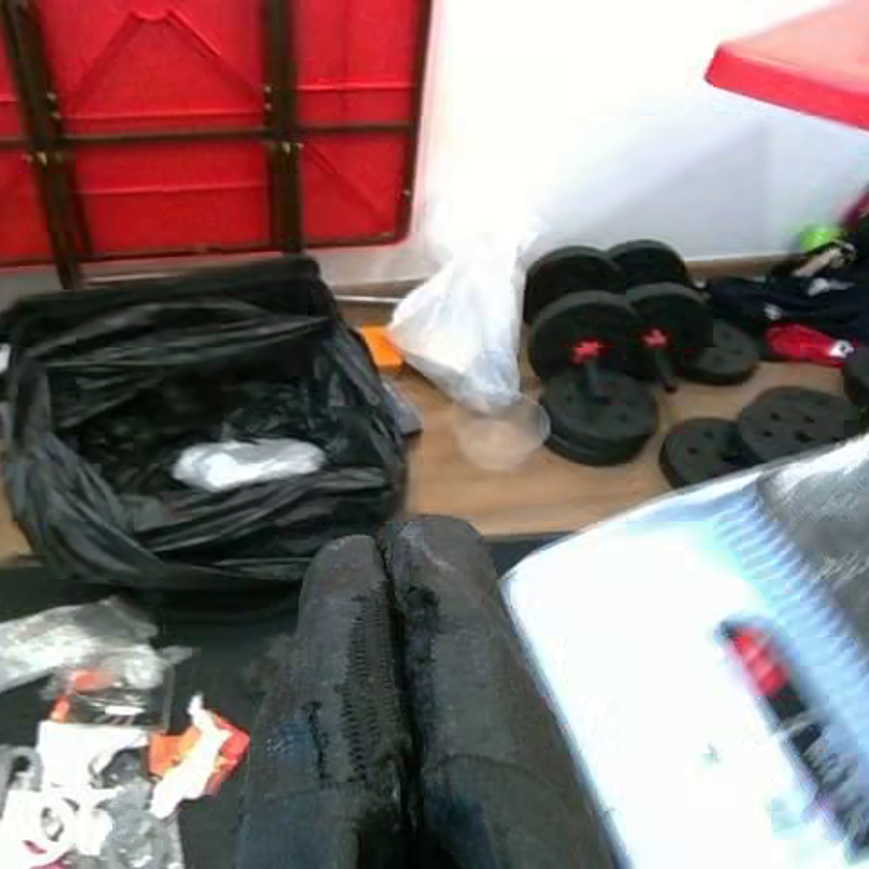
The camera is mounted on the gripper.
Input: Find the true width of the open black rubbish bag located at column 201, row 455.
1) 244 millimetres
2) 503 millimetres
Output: 2
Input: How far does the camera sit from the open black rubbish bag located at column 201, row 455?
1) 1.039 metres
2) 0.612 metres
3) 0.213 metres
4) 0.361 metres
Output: 1
